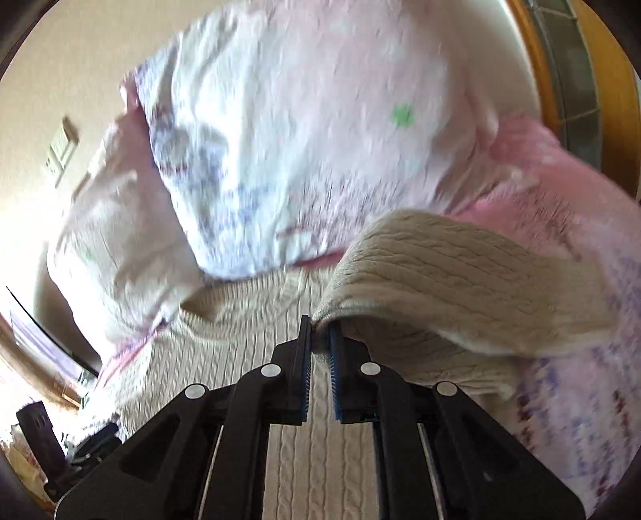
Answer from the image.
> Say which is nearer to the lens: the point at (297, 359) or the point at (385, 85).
the point at (297, 359)
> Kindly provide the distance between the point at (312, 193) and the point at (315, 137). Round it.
2 in
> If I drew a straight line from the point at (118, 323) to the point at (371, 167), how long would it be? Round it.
19 in
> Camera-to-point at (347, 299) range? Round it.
4 in
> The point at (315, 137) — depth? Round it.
8 in
